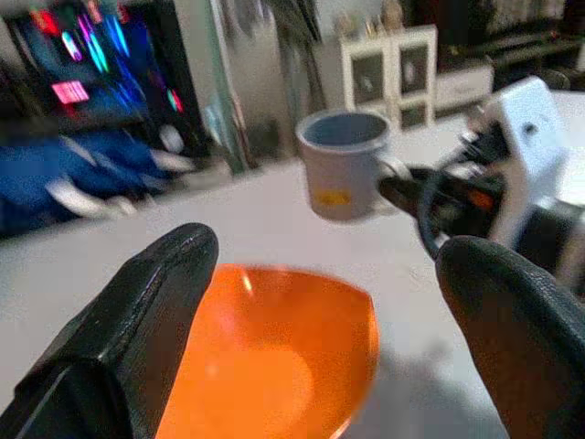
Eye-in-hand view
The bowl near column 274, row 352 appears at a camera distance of 30.7 cm.
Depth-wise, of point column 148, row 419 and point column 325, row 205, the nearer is point column 148, row 419.
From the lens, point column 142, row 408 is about 6.4 cm away.
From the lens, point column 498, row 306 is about 7.6 cm away.
